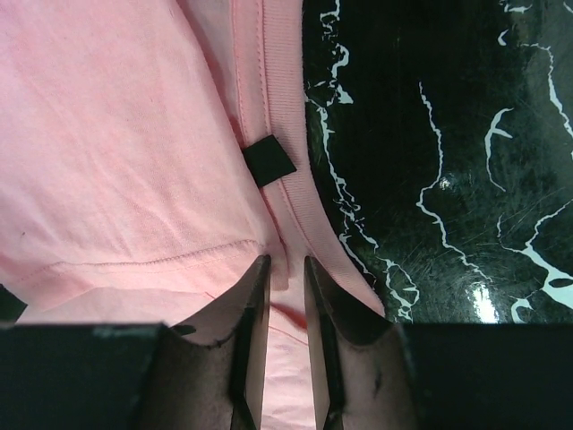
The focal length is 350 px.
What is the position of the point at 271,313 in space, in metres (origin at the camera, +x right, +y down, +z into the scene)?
(-0.009, 0.046, 0.170)

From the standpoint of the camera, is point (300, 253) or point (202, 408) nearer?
point (202, 408)

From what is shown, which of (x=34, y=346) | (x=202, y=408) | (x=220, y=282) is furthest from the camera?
(x=220, y=282)

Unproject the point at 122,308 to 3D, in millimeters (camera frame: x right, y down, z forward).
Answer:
(-101, 54, 210)

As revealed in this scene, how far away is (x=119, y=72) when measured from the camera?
0.12 metres

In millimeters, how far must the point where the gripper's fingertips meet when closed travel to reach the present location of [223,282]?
36

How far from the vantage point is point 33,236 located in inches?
6.98

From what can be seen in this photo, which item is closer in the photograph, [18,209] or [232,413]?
[232,413]

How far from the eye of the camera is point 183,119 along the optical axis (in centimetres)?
12.4

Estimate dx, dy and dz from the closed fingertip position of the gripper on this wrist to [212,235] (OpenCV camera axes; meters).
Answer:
(-0.031, -0.012, 0.001)

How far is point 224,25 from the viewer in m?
0.10

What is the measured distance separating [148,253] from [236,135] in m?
0.08

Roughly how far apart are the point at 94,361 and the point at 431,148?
11.1 cm

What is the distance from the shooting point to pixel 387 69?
106 mm

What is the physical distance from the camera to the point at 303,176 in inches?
5.07

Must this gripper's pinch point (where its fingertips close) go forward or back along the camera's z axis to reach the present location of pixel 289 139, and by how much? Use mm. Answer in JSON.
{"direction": "back", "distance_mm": 27}

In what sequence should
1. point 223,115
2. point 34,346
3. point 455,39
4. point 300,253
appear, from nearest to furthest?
point 34,346
point 455,39
point 223,115
point 300,253

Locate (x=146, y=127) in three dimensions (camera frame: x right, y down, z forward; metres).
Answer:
(-0.054, -0.034, 0.130)

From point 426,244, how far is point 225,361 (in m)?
0.10

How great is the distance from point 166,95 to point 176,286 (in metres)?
0.10

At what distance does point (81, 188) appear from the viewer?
0.15 metres

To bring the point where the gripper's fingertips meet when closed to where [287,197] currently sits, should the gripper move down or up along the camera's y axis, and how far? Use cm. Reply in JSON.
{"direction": "up", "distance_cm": 2.7}

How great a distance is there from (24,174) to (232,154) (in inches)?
4.23

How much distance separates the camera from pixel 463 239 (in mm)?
129

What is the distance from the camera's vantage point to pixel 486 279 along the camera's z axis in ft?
0.44

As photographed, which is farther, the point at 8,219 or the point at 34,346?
the point at 8,219

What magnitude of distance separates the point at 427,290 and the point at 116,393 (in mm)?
135
